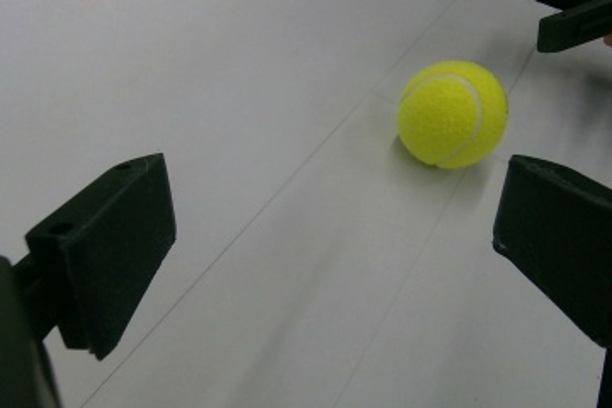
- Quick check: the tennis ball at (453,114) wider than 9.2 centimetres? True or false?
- False
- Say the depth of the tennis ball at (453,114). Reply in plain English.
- In camera coordinates, the tennis ball at (453,114) has a depth of 20.7 centimetres.
